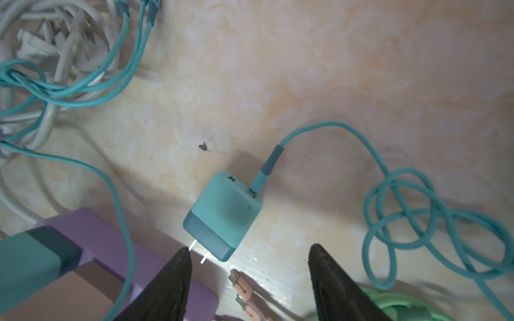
| the teal plug at (225, 210) width estimate | 4.0 cm |
| depth reading for the teal plug at (225, 210) | 12.5 cm |
